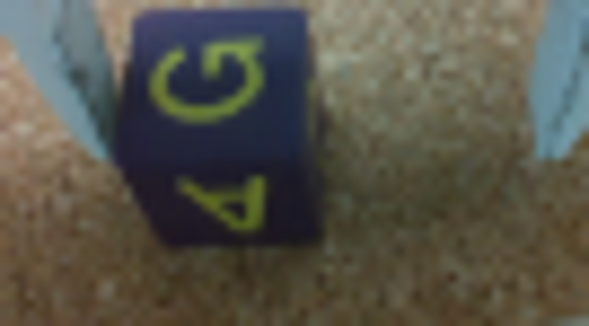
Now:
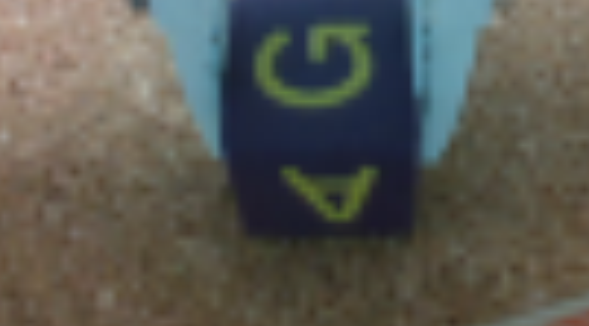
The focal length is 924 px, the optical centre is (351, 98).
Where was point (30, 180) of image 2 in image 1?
[45, 173]
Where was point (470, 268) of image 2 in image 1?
[458, 282]
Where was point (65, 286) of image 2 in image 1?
[69, 276]
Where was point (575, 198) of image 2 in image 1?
[575, 218]
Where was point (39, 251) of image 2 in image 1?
[47, 240]
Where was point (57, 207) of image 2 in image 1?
[68, 199]
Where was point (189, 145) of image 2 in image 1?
hidden
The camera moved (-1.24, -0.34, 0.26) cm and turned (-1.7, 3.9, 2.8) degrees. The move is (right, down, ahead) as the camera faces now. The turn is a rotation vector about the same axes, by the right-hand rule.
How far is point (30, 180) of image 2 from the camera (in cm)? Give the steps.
Match in image 1: (45, 173)
Lens distortion: small
With the camera's turn undone = (45, 173) rotated by (1.7, -3.9, -2.8) degrees = (-22, 164)
Shift in x = -22 - 30 = -52 px
Pixels from centre = -22 - 351 = -373 px
Depth = (focal length * move right - pixels from centre * move ahead) / shift = (924 * (-1.24) - (-373) * 0.26) / (-52) = (-1145.76 - (-96.98)) / (-52) = -1048.78 / (-52) = 20.2 cm
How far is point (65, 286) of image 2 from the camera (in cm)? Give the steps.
Match in image 1: (69, 276)
Lens distortion: small
With the camera's turn undone = (69, 276) rotated by (1.7, -3.9, -2.8) degrees = (9, 267)
Shift in x = 9 - 65 = -56 px
Pixels from centre = 9 - 351 = -342 px
Depth = (focal length * move right - pixels from centre * move ahead) / shift = (924 * (-1.24) - (-342) * 0.26) / (-56) = (-1145.76 - (-88.92)) / (-56) = -1056.84 / (-56) = 18.9 cm
